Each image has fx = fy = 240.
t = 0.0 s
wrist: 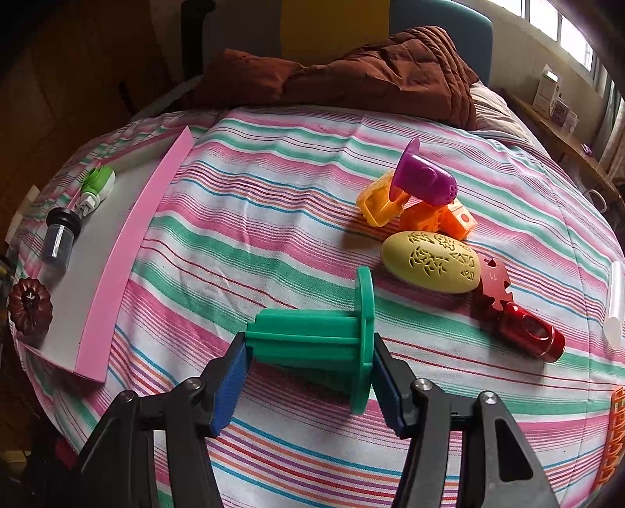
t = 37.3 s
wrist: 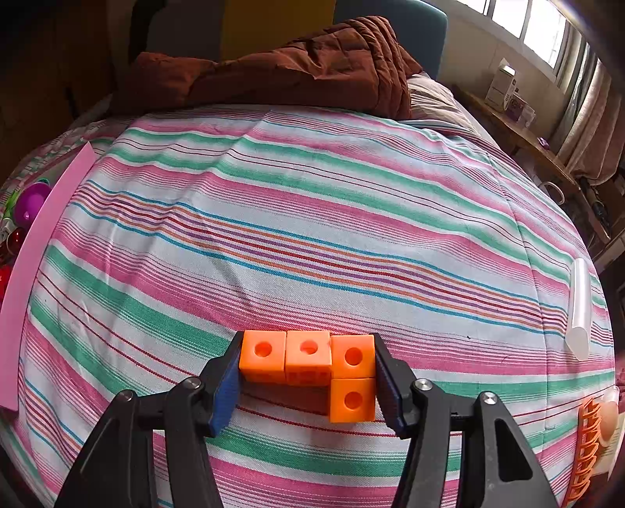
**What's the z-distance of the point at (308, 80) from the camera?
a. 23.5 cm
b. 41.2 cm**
a

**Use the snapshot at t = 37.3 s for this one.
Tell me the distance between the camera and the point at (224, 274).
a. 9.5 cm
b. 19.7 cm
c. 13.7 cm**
c

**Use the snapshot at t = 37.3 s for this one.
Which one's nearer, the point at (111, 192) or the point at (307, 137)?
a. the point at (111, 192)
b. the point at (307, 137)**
a

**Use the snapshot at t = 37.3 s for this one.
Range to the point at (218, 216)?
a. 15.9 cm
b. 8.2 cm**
a

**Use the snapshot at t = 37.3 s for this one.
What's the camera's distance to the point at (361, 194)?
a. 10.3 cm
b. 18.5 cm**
b

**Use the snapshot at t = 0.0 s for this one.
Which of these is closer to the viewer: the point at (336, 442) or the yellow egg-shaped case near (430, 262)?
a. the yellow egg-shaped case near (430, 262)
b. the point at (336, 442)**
b

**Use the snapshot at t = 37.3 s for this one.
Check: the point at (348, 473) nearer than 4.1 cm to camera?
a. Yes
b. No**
b

